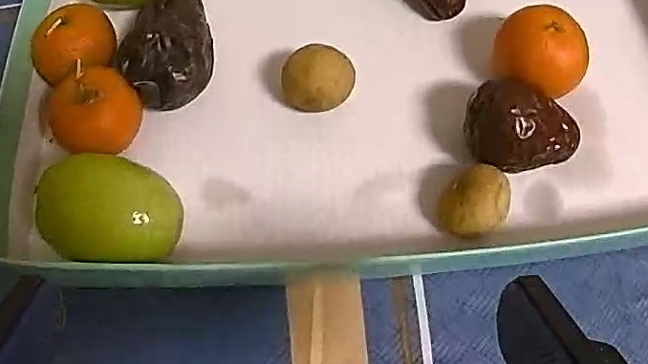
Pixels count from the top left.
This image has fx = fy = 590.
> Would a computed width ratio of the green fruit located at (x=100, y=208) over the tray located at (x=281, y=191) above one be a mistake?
yes
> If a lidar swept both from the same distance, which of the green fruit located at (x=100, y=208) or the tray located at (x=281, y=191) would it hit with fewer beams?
the green fruit
